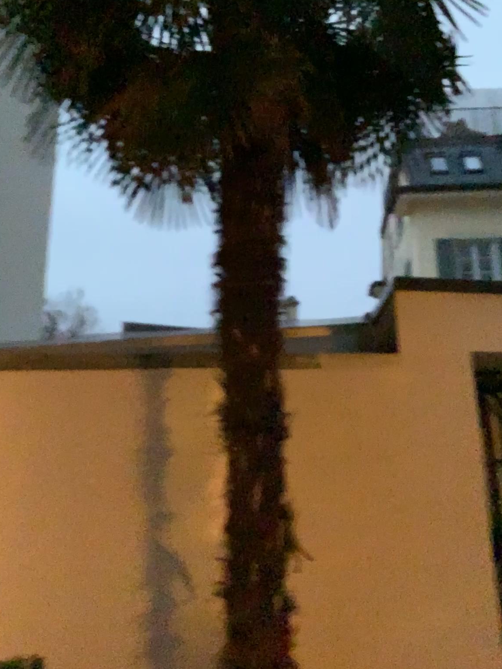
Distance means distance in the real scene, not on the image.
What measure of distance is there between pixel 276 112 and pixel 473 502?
2255 mm

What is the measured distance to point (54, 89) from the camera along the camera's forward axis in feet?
11.5

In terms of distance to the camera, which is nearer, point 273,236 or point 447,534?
point 273,236

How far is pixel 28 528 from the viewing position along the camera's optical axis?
3617mm

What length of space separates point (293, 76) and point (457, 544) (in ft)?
8.14

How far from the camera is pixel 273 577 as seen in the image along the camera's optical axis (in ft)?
9.64

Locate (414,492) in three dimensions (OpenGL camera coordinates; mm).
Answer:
(866, -830, -3751)

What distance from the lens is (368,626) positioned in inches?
140

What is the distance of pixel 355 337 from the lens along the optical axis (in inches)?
156

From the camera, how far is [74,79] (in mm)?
3318

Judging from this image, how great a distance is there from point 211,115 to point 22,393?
1844 mm

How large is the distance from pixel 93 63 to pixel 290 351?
1.59 meters

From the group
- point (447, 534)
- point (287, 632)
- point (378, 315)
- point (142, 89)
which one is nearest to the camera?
point (287, 632)

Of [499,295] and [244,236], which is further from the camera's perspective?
[499,295]

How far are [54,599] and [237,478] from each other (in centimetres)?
120

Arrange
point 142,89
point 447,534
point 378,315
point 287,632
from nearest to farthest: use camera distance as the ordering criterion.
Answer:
point 287,632 → point 142,89 → point 447,534 → point 378,315

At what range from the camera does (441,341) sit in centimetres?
399

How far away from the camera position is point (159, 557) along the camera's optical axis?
3.60 metres

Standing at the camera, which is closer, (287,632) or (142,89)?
(287,632)

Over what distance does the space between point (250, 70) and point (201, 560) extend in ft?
7.78

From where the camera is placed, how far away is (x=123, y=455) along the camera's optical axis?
3.74m

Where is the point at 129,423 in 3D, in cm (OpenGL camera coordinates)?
(-64, -47, -379)

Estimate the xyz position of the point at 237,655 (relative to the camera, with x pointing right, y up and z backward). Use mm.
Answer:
(-51, -1273, -2873)
